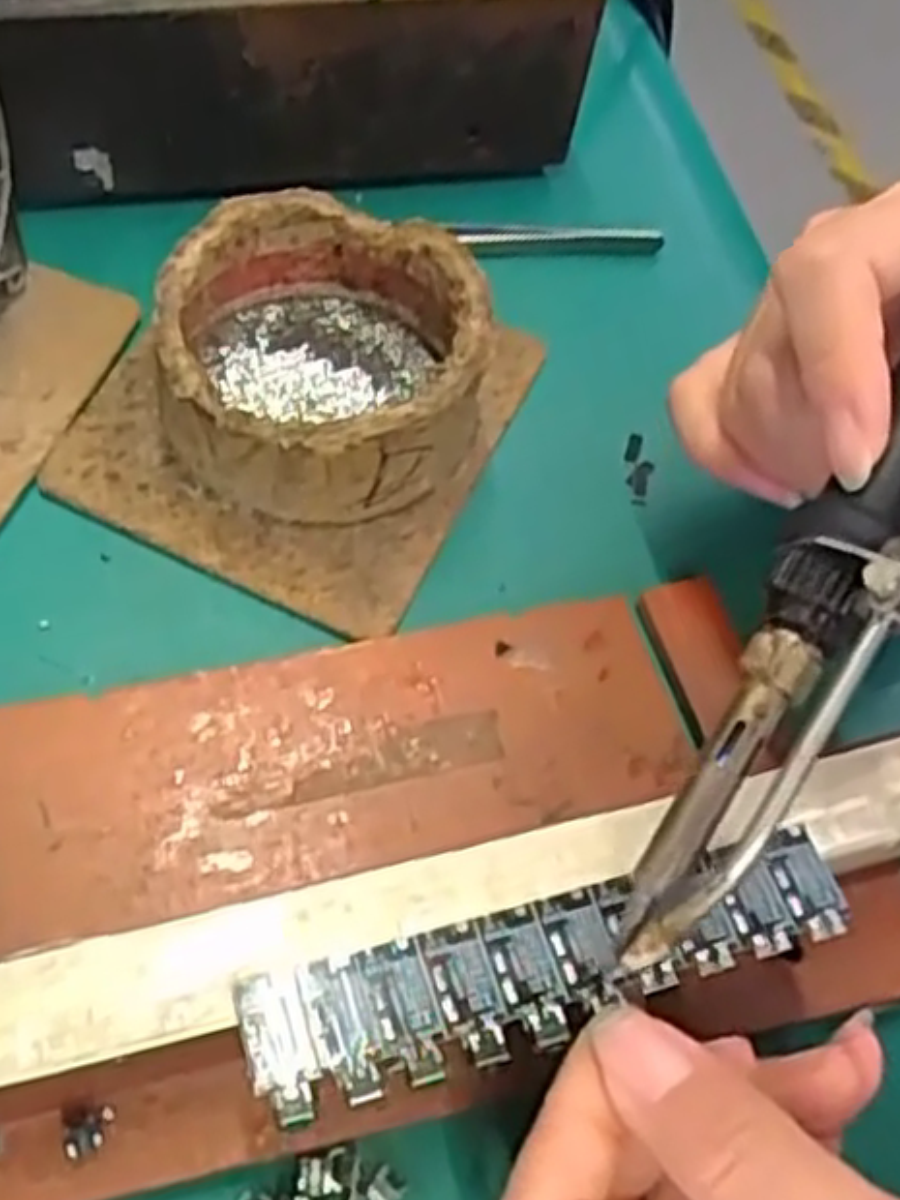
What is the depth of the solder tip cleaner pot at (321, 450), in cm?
31.9
